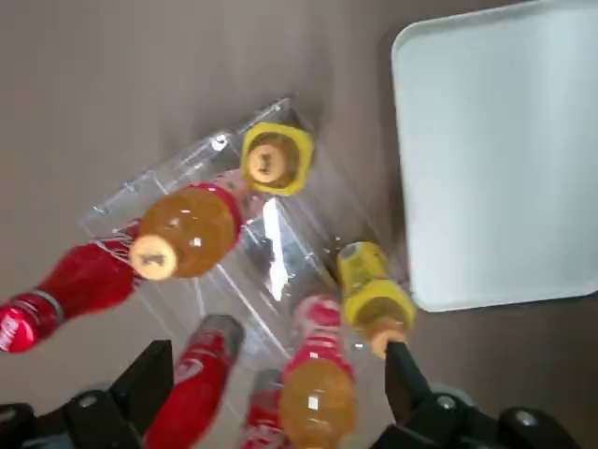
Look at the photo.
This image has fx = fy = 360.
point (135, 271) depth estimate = 10 inches
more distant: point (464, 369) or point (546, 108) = Point (464, 369)
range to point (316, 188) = 19 inches
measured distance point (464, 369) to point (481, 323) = 3 inches
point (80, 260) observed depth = 9 inches
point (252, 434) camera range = 12 inches
